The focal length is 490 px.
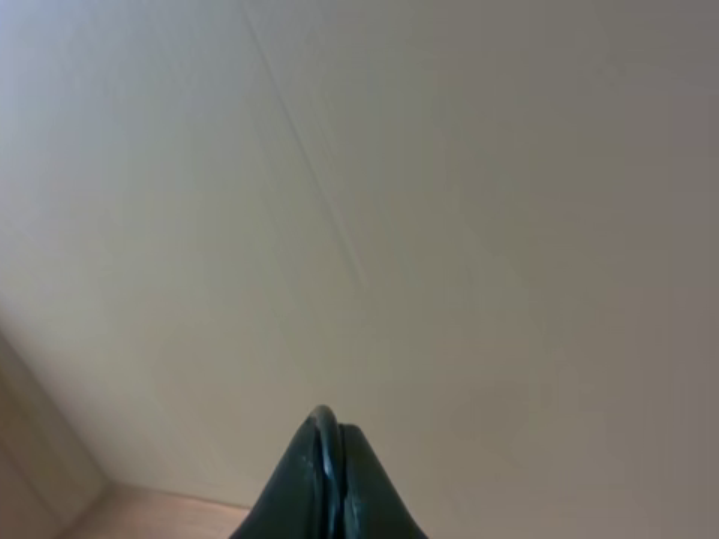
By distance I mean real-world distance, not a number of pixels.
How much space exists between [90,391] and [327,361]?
20.95 inches

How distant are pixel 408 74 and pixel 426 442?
35.3cm

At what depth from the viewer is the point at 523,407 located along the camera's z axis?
41.8 cm

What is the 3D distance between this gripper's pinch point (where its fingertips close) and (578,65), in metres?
0.262

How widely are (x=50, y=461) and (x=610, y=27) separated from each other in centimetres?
110.7

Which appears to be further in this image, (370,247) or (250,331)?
(250,331)

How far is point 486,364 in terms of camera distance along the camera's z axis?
0.411 m

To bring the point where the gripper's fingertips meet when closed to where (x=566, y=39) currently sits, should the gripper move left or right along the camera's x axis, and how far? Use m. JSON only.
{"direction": "right", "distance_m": 0.117}

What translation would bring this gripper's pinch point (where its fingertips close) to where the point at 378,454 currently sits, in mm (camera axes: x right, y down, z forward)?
(26, 170, 445)

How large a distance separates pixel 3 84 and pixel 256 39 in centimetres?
33.5

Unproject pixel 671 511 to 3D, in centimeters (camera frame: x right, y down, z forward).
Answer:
(25.6, 19.9, 41.1)

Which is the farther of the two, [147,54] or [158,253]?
[158,253]

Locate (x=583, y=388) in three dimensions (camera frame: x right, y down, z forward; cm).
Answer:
(17.2, 9.2, 38.3)

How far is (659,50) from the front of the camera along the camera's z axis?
25.4 cm

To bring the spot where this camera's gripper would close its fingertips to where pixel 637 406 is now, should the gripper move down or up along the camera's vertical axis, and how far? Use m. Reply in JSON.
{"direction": "down", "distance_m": 0.068}

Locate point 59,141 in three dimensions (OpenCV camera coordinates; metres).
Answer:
(-0.319, -0.136, 0.494)

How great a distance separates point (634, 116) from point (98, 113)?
442 mm

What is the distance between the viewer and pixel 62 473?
3.030ft

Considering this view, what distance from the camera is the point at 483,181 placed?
1.080 ft

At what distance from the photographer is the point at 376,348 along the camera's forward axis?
455mm

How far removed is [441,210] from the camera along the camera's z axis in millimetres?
353

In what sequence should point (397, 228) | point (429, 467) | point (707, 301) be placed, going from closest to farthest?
point (707, 301) → point (397, 228) → point (429, 467)

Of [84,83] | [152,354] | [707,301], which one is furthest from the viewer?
[152,354]

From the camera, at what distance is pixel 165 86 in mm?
397

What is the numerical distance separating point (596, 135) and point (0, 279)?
831mm

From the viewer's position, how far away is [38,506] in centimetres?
88.5

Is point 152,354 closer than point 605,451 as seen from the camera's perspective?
No
